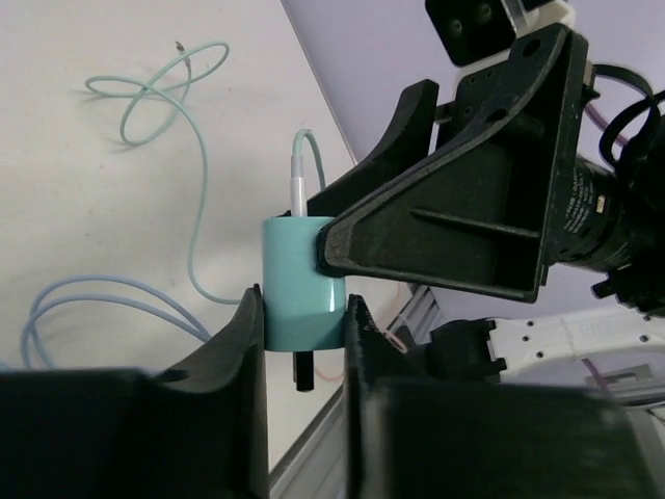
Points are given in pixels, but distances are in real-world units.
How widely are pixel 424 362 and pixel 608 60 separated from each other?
525 millimetres

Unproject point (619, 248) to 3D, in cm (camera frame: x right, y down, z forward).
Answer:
(15.0, -0.2, 20.8)

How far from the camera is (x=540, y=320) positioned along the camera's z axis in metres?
0.46

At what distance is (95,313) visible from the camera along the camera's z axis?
272 mm

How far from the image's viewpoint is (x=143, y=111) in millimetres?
367

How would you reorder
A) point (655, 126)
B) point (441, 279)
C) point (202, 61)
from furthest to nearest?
point (202, 61) → point (655, 126) → point (441, 279)

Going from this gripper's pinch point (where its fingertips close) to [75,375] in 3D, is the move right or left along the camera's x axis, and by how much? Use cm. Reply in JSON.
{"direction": "left", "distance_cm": 1.6}

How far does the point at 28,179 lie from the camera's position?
10.46 inches

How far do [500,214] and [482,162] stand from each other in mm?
21

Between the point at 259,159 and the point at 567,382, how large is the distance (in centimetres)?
67.8

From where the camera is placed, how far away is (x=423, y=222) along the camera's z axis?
138 millimetres

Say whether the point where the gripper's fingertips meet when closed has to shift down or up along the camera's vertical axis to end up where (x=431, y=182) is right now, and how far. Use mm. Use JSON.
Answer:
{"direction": "up", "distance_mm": 41}

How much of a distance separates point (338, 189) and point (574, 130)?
0.09 m

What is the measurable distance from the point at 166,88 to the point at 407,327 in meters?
0.48

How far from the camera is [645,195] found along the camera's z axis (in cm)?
19.0

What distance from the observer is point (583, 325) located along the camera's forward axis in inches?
17.46

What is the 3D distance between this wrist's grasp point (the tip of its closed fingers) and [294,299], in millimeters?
24

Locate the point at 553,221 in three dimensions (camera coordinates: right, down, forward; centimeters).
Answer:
(8.0, -1.1, 14.5)

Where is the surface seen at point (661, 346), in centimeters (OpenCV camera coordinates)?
(33.9, 9.7, 41.3)

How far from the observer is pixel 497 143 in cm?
14.8

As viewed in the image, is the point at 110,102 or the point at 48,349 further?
the point at 110,102

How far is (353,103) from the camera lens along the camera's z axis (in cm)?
78.4

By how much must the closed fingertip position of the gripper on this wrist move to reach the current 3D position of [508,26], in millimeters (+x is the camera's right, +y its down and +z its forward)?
(89, -123, 38)

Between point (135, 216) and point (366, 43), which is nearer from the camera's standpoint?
point (135, 216)

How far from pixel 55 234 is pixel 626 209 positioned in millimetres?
337

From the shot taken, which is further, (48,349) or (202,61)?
(202,61)

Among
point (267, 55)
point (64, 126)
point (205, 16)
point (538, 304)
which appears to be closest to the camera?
point (64, 126)
